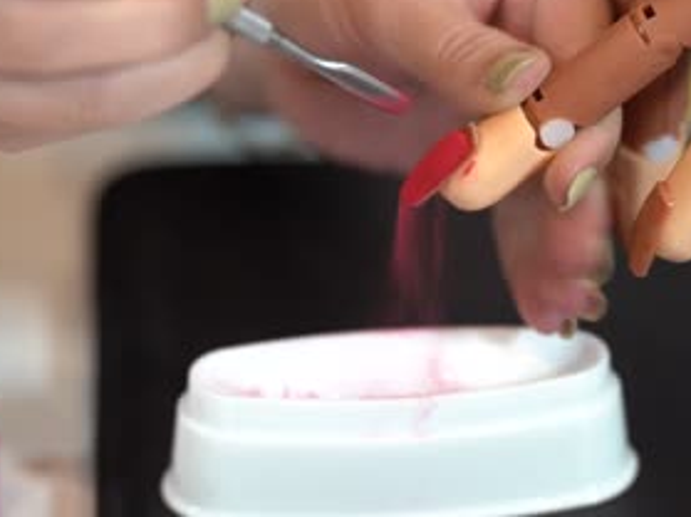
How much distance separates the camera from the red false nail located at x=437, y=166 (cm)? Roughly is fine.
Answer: about 51 cm
